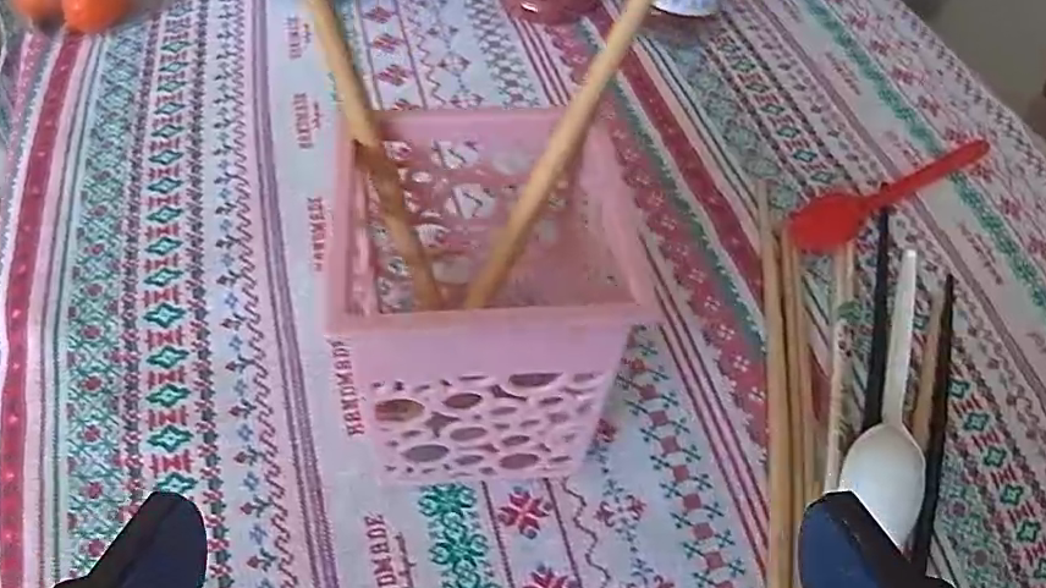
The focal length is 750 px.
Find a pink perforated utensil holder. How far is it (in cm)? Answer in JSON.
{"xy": [464, 394], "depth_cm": 19.9}
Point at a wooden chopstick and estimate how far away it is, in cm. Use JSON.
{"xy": [566, 139], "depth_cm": 20.5}
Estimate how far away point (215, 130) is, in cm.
33.8
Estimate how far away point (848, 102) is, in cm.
39.7
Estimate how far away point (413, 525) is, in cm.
23.8
